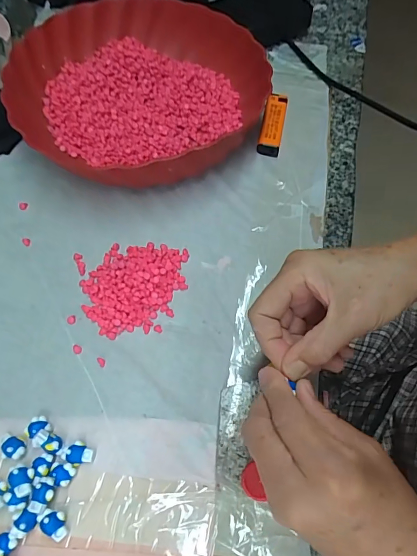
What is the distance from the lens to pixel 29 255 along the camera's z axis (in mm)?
364

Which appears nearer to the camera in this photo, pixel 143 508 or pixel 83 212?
pixel 143 508

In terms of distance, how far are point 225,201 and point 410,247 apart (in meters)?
0.196

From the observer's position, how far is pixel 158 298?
0.329 metres

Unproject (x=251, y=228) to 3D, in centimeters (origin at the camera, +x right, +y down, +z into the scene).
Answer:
(4.2, -4.3, 36.8)

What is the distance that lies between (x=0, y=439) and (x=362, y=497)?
251mm

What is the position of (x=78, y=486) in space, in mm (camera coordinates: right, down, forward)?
(-92, 147, 251)

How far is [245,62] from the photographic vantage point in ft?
1.441

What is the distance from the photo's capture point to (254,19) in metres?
0.532

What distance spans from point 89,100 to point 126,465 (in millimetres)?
366

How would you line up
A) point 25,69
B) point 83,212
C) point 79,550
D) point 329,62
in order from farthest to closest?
point 329,62
point 25,69
point 83,212
point 79,550

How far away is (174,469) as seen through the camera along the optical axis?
25.6cm

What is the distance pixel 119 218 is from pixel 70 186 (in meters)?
0.066

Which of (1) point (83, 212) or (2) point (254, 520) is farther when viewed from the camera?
(1) point (83, 212)

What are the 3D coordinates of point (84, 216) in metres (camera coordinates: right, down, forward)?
(-0.115, -0.053, 0.383)

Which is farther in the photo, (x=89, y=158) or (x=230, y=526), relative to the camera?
(x=89, y=158)

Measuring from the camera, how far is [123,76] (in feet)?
1.541

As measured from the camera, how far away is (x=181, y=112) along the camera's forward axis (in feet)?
1.433

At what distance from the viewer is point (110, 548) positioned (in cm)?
23.1

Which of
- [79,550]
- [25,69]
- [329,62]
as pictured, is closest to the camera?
[79,550]

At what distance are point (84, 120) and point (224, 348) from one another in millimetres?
280

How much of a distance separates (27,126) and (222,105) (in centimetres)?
19.3

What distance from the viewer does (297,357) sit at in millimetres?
223
